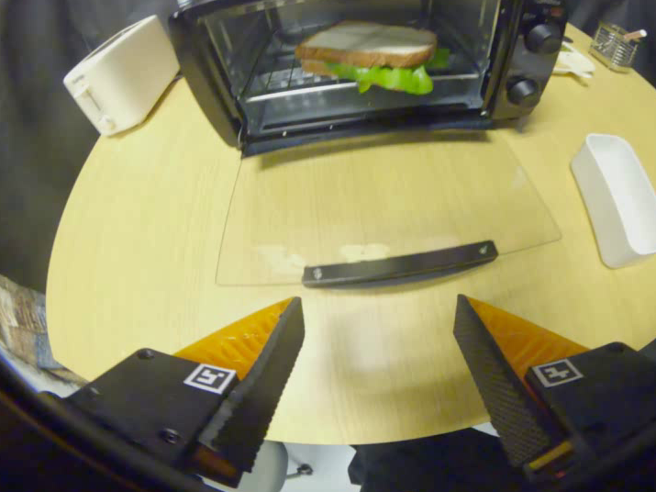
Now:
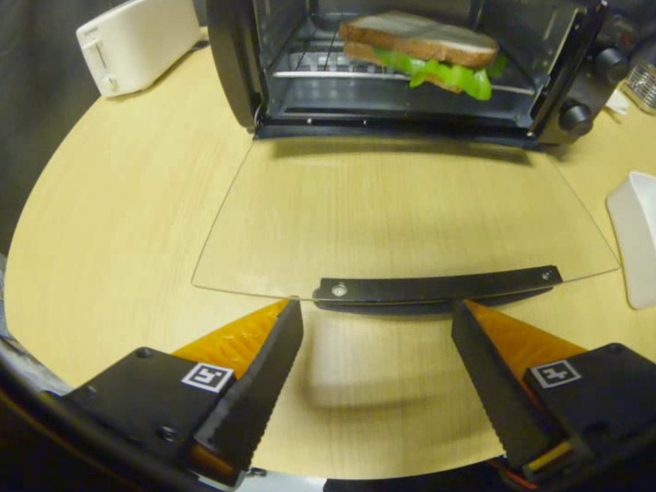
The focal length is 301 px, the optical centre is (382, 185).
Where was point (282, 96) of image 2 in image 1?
[259, 115]
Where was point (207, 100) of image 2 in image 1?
[198, 124]
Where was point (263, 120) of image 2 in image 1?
[246, 139]
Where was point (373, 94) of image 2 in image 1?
[337, 100]
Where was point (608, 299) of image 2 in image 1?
[580, 260]
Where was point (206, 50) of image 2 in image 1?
[186, 83]
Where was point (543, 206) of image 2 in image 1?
[505, 179]
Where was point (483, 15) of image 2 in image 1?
[433, 5]
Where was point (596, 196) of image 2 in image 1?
[561, 163]
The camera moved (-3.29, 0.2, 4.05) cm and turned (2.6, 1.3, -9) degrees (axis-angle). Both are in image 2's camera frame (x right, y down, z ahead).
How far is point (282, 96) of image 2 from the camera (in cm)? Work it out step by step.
Match in image 1: (259, 115)
Lens distortion: too large to triangulate
Depth by eye ≈ 26.2 cm
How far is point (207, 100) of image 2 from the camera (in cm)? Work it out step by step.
Match in image 1: (198, 124)
Lens distortion: too large to triangulate
Depth by eye ≈ 31.8 cm
